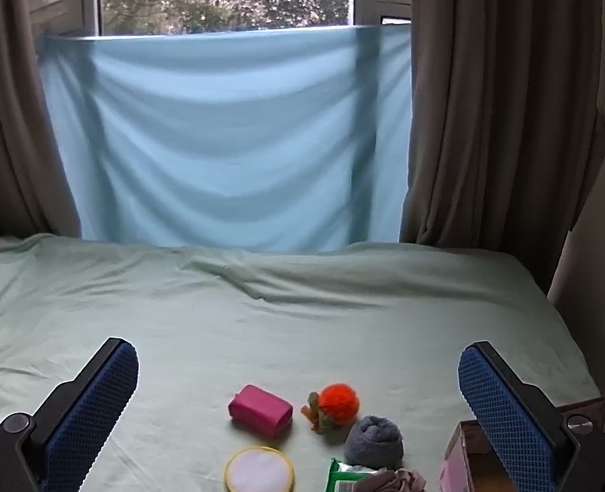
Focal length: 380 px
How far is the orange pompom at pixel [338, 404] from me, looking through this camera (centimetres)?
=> About 57.3 cm from the camera.
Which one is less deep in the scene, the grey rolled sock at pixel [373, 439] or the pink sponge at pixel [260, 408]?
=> The closer one is the grey rolled sock.
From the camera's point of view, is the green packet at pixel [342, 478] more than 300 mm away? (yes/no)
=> yes
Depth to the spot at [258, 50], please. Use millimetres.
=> The depth is 982 mm.
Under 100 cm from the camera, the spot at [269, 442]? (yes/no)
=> yes
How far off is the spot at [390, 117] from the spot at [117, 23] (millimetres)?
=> I get 980 mm.
